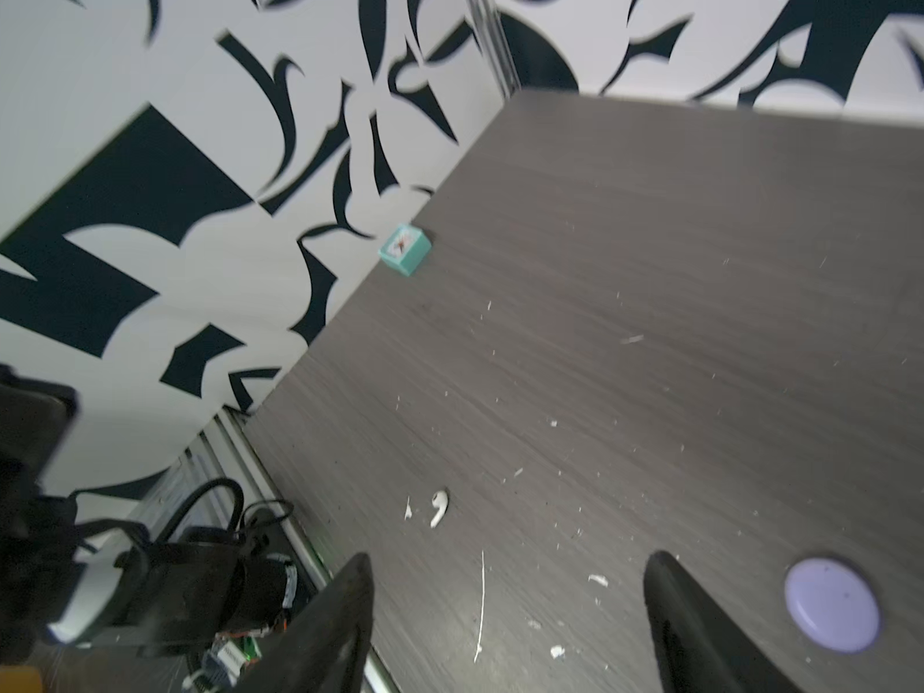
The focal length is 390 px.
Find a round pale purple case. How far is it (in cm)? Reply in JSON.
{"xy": [833, 602], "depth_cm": 24.9}
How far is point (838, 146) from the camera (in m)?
0.420
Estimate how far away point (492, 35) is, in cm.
68.1
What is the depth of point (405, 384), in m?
0.495
